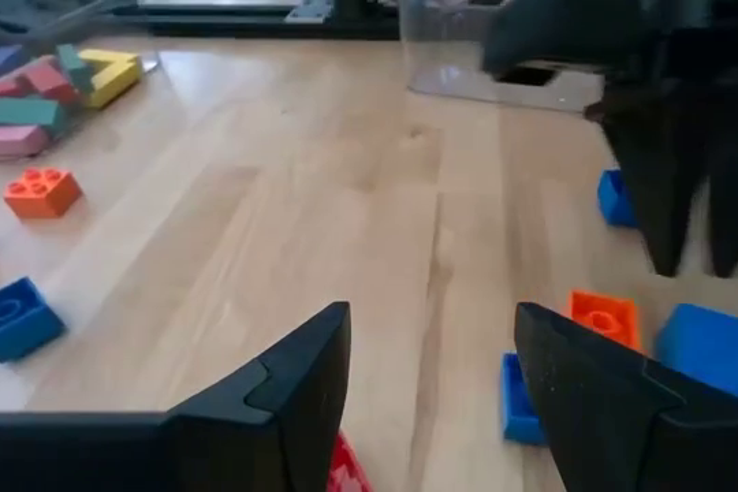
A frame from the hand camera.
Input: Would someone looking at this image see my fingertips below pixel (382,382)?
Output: no
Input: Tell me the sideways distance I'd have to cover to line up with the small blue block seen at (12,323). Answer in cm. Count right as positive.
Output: -19.8
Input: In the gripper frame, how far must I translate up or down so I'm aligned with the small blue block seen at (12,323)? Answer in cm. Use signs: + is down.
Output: 5.3
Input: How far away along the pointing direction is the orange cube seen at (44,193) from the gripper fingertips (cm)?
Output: 20.2
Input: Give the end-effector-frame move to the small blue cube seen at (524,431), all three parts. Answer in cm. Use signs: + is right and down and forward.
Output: [4.6, 7.9, 5.1]
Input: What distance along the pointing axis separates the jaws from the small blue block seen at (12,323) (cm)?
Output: 9.5
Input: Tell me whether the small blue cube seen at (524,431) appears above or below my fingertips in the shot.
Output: below
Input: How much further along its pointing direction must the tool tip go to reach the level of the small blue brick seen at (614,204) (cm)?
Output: 17.9
